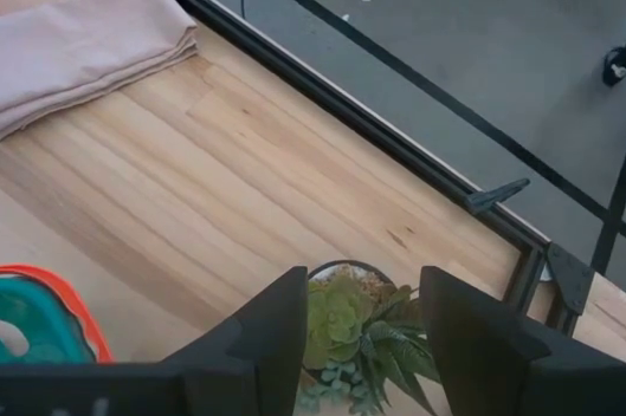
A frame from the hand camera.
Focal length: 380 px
**I want to know how far the potted plant near (368, 350) is from the camera. (Unit: centimetres) A rough figure will do. Answer in a sentence.**
The picture puts the potted plant near (368, 350) at a depth of 28 cm.

**From the fingertips, how would one move along the gripper's axes to arrive at the beige cloth near (53, 54) (centimetres)? A rough figure will do. Answer in a sentence.**
For the tool tip to get to the beige cloth near (53, 54), move it 29 cm left, 7 cm up and 31 cm forward.

**Which way, up or down in its own camera frame, should the end effector shift to point directly at the potted plant near (368, 350)? Answer in a sentence.**
For the fingers to point right at the potted plant near (368, 350), the wrist-cam view says move down.

